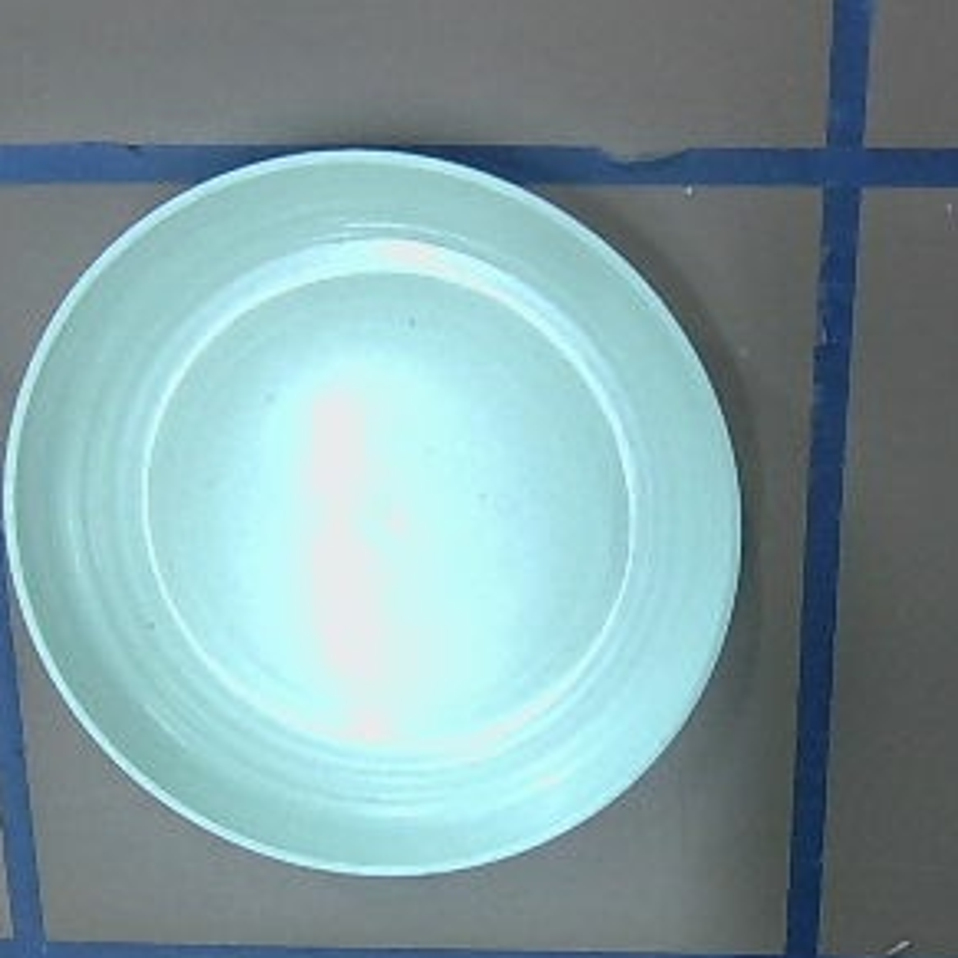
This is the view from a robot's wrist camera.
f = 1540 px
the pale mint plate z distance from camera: 42 centimeters
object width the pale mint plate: 20 centimeters
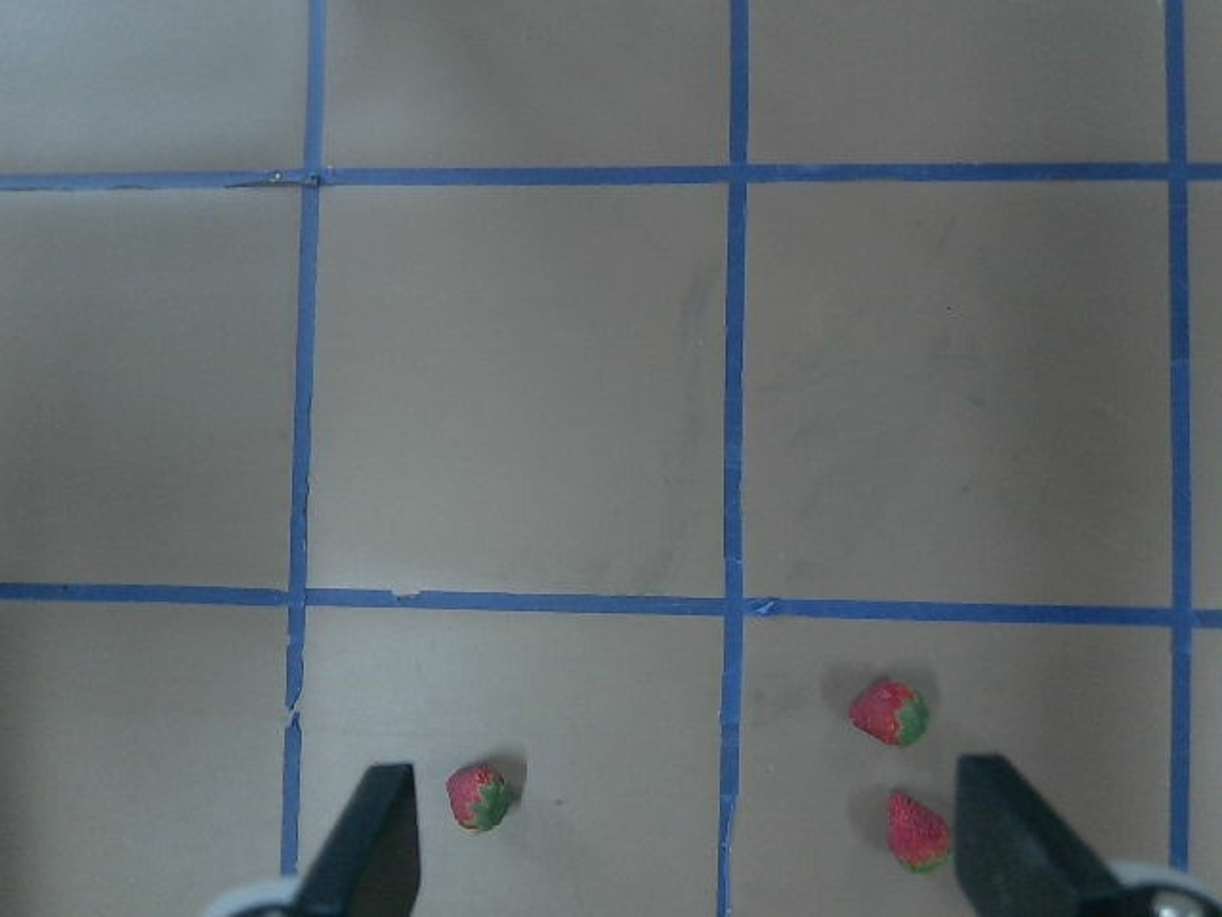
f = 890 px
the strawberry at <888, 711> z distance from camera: 45 centimeters
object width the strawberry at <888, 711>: 4 centimeters
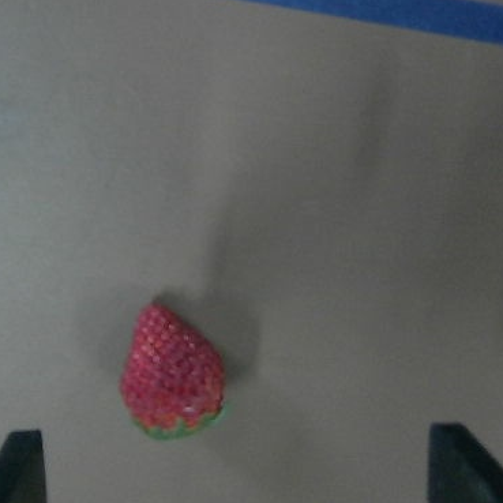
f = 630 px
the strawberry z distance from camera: 18 centimeters
